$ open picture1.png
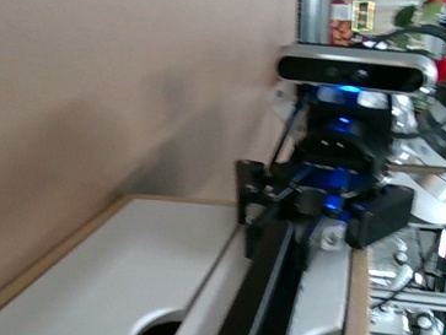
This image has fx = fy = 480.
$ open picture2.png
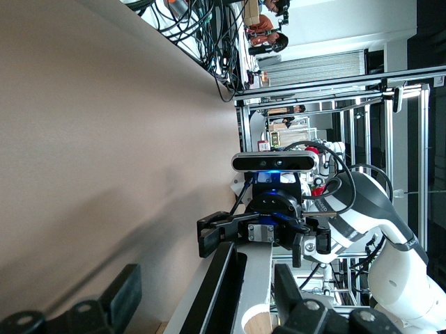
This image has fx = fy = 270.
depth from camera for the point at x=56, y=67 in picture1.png The depth is 32cm.
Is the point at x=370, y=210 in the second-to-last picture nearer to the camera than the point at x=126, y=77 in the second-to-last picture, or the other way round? The point at x=370, y=210 in the second-to-last picture is closer to the camera.
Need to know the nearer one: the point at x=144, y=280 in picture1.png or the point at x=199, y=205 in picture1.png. The nearer one is the point at x=144, y=280 in picture1.png.
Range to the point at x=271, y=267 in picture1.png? Approximately 21cm.
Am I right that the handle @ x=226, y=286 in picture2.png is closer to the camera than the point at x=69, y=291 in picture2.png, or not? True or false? true
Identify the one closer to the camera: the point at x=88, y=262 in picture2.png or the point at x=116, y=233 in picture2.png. The point at x=88, y=262 in picture2.png is the nearer one.
